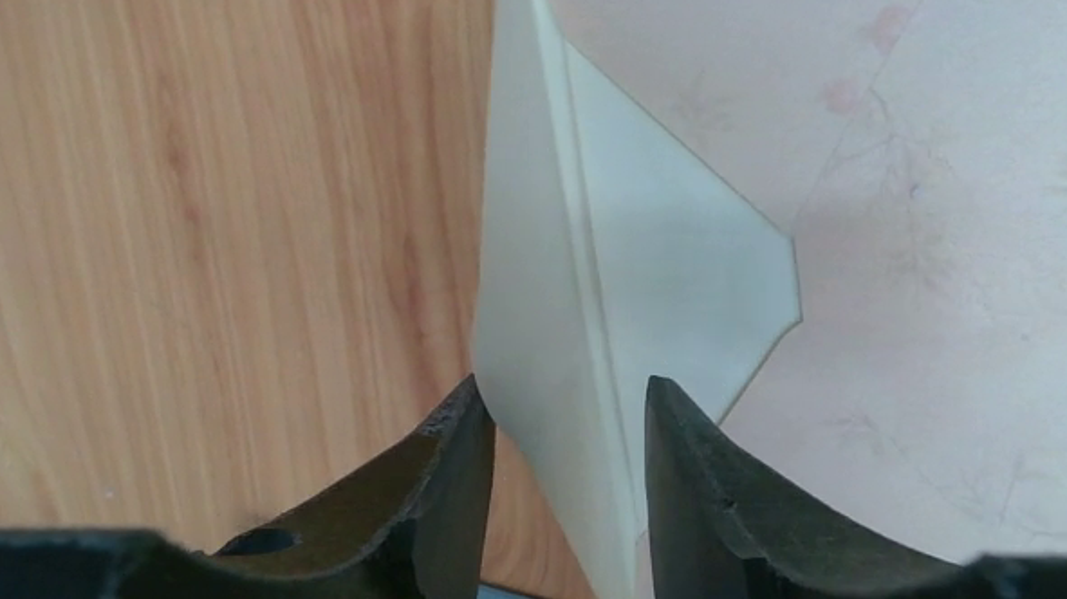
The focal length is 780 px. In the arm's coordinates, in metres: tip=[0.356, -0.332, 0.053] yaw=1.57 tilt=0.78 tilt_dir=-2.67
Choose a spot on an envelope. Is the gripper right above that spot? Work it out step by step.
Envelope: pixel (815, 224)
Going straight down, the gripper lands at: (635, 346)
Offset right in the picture ≈ 0.037 m
Offset up in the picture ≈ 0.030 m
Picture right, in the arm's axes = (cos(yaw), sin(yaw)) = (cos(1.57), sin(1.57)) = (0.001, 1.000)
Picture up, in the arm's axes = (-sin(yaw), cos(yaw)) = (-1.000, 0.001)
Move = offset right * picture right + offset up * picture up = 0.037 * (0.001, 1.000) + 0.030 * (-1.000, 0.001) = (-0.030, 0.037) m
New position = tip + move = (0.356, -0.332) + (-0.030, 0.037) = (0.326, -0.295) m
Distance to move = sqrt((-0.030)^2 + 0.037^2) = 0.048 m
Lined up (within 0.02 m)? 0.048 >= 0.02, so no
